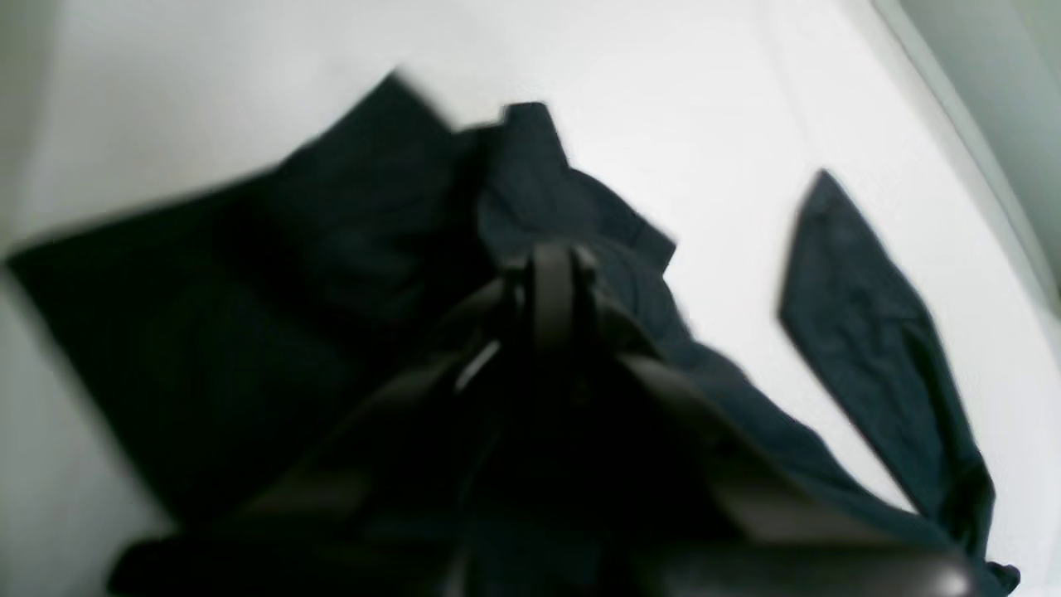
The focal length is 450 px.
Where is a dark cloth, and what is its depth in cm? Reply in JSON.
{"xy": [856, 320], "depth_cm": 32.7}
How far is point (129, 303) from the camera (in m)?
0.14
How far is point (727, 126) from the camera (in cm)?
31.6
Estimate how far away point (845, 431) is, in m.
0.30
